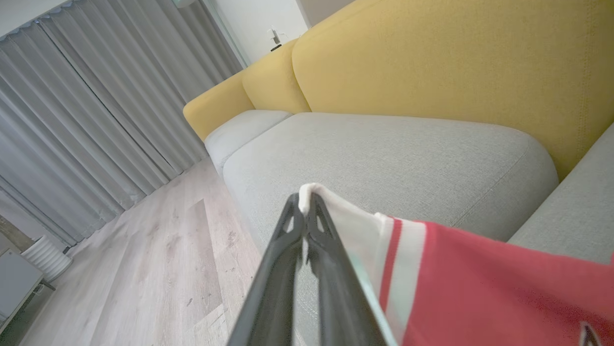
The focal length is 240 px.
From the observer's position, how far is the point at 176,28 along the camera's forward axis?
272.5 centimetres

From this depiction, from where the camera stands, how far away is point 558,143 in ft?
1.522

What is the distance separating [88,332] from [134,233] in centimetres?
99.9

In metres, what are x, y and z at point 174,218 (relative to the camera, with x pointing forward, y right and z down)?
(1.876, -1.035, 0.358)

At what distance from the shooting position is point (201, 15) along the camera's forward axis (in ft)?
9.245

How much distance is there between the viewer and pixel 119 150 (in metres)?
2.702

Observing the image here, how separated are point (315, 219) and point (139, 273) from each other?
5.793ft

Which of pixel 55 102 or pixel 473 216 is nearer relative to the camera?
pixel 473 216

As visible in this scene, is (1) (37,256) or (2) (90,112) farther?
(2) (90,112)

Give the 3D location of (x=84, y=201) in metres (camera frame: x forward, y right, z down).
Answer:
(2.623, -2.507, 0.319)

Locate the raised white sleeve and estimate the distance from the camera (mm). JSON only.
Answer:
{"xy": [345, 227], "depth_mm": 108}

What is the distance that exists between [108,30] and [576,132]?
11.605 feet

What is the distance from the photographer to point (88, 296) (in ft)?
4.817

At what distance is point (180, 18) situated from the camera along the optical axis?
8.948 ft

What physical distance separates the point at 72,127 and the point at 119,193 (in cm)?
83.5

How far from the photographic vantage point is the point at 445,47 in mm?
554

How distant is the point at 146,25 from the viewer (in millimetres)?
2590

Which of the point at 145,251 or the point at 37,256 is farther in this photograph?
the point at 37,256
